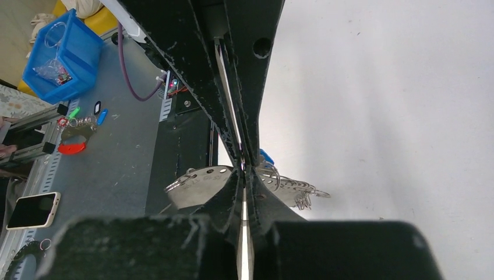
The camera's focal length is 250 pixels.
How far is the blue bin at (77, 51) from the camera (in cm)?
72.3
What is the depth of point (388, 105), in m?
0.358
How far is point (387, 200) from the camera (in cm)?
31.2
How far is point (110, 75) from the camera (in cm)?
71.8
